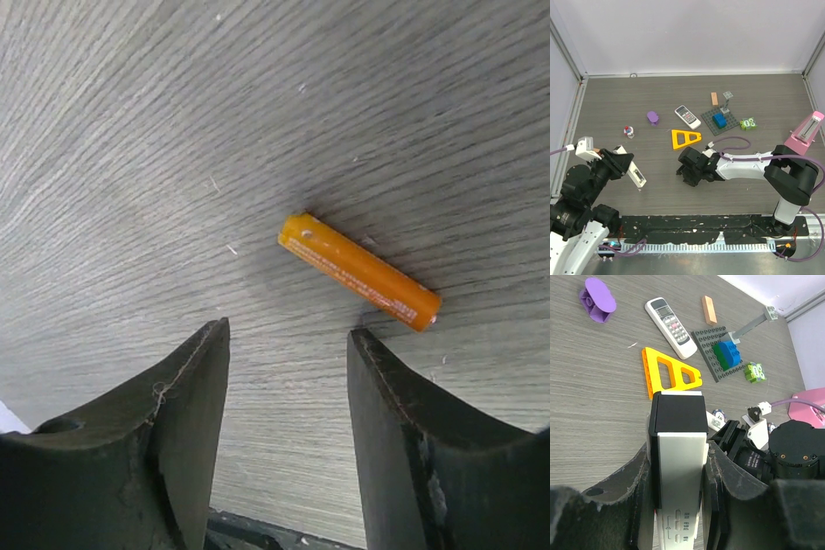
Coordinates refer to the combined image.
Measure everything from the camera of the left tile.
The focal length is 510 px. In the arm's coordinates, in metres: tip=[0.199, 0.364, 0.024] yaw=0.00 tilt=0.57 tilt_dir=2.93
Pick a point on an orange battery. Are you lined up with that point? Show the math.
Orange battery: at (359, 271)
Where the gripper would land: (308, 314)
Error right in the picture ≈ 0.018 m
Error up in the picture ≈ 0.031 m
Picture right, in the arm's axes = (cos(yaw), sin(yaw)) = (cos(0.00), sin(0.00)) = (1.000, 0.000)
Picture up, in the arm's axes = (-sin(yaw), cos(yaw)) = (0.000, 1.000)
Move = error right × picture right + error up × picture up = 0.018 × (1.000, 0.000) + 0.031 × (0.000, 1.000) = (0.018, 0.031) m
Goal = tip + move = (0.199, 0.364) + (0.018, 0.031) = (0.217, 0.395) m
Length of the move = √(0.018² + 0.031²) = 0.036 m
Lined up (within 0.02 m)? 0.036 ≥ 0.02, so no
